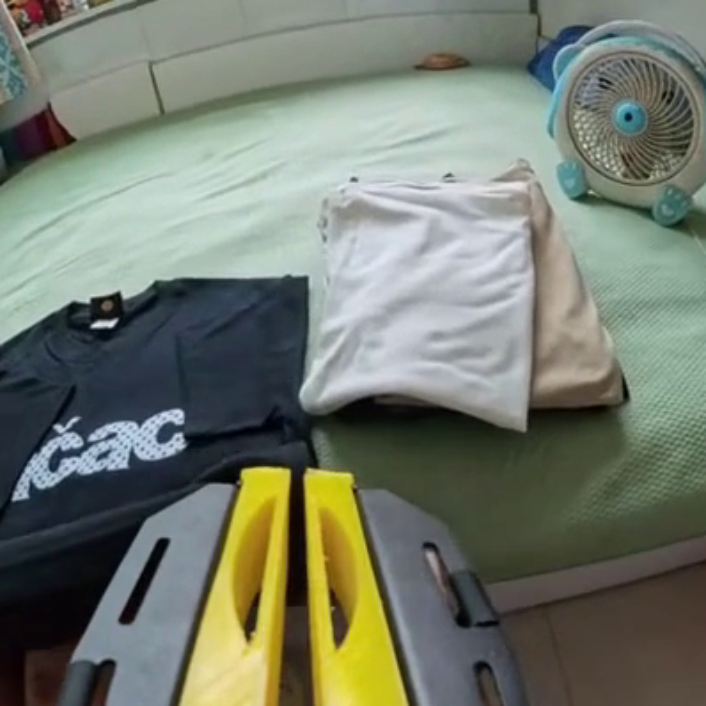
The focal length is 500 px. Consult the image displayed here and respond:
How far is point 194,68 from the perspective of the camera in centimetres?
187.2

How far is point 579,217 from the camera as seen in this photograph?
89.7cm

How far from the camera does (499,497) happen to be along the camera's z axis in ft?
1.71

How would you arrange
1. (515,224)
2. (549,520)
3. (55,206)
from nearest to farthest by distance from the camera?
1. (549,520)
2. (515,224)
3. (55,206)

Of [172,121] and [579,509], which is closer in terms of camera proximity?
[579,509]

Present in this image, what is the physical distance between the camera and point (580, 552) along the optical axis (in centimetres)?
53.0

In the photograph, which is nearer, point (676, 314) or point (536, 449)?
point (536, 449)

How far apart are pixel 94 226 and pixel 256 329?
0.73 m

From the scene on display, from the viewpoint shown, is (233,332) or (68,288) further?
(68,288)

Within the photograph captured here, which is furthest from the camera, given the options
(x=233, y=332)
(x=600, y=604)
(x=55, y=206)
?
(x=55, y=206)

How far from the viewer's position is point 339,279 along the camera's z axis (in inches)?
24.59

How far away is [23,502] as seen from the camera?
0.56 meters

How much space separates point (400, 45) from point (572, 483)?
2.01 metres

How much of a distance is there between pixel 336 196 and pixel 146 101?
1.70 m

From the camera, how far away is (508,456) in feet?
1.76

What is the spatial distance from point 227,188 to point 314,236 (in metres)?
0.40

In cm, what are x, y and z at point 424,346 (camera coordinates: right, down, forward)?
(7.4, -0.8, 52.0)

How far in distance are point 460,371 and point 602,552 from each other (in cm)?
29.3

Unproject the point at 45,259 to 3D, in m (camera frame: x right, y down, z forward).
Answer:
(-0.734, -0.265, 1.087)

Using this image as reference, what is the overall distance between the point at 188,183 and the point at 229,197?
0.699 feet

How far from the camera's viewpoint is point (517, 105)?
1467 mm

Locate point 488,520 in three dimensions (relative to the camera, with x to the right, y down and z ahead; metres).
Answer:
(0.153, 0.178, 0.516)

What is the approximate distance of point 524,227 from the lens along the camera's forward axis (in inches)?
25.24
